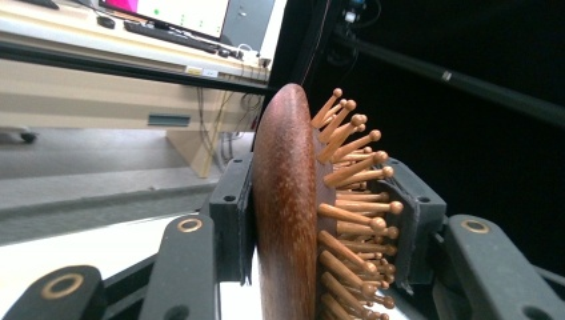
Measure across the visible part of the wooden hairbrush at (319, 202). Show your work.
Actual size ≈ 4.2 cm
Edges: (255, 202), (397, 202)
Size in pixels = 397 - 255 = 142 px
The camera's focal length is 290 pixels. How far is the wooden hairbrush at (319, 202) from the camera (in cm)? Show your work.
Depth = focal length · actual size / size in pixels = 290 · 4.2 / 142 = 8.6 cm
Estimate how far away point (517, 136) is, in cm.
90.5
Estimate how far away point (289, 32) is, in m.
1.309
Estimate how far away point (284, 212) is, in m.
0.072
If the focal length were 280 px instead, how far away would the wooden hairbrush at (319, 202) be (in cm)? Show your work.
Depth = focal length · actual size / size in pixels = 280 · 4.2 / 142 = 8.3 cm
